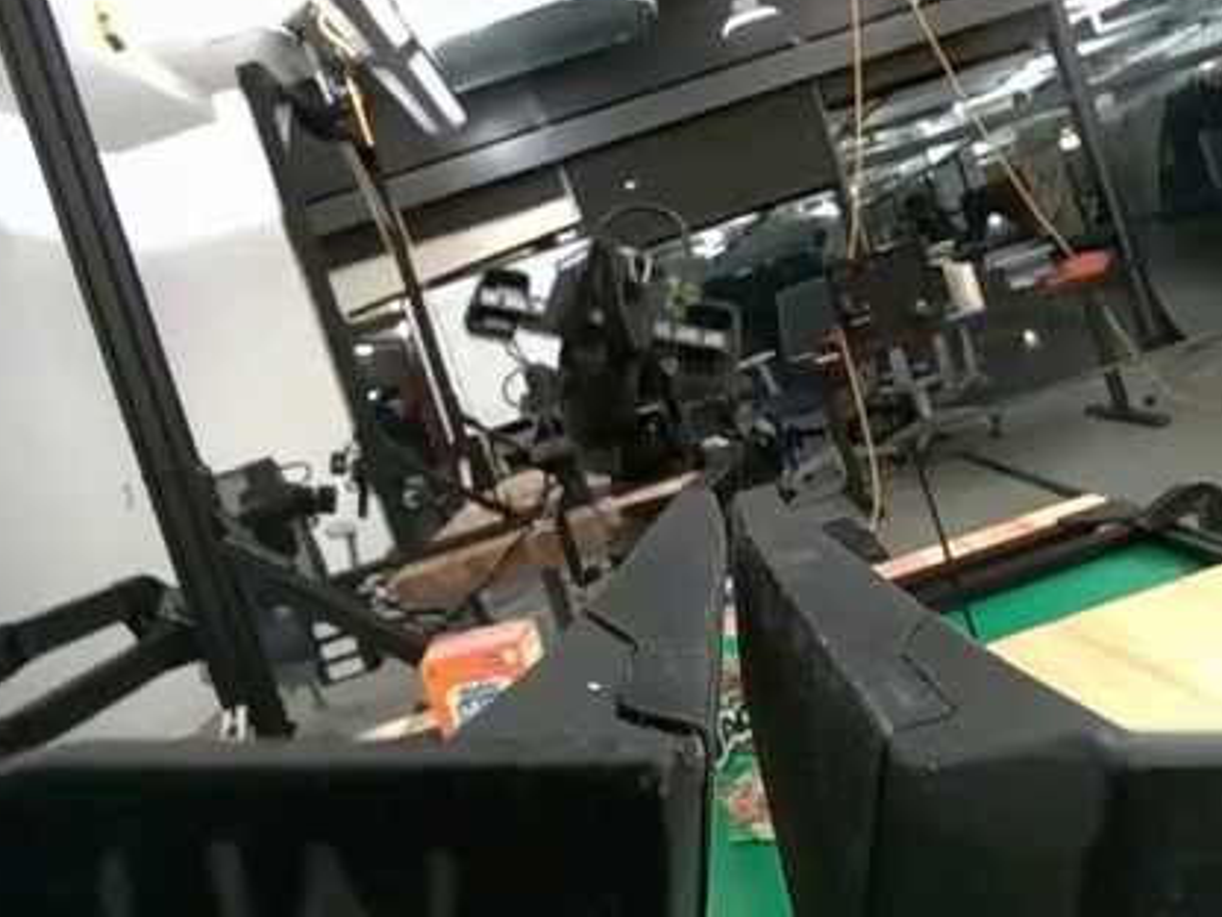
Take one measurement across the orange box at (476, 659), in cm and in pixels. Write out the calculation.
True span ≈ 8.2 cm
Endpoints: (429, 697), (526, 621)
Span in the image = √((526 - 429)² + (697 - 621)²) = 123 px
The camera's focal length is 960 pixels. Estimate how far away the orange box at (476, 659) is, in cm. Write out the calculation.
Depth = focal length · true span / span in the image = 960 · 8.2 / 123 = 64.0 cm
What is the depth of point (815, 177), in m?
4.47
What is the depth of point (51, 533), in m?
3.50
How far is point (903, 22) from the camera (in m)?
4.42
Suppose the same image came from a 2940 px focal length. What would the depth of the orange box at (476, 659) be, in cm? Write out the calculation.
Depth = focal length · true span / span in the image = 2940 · 8.2 / 123 = 196.0 cm
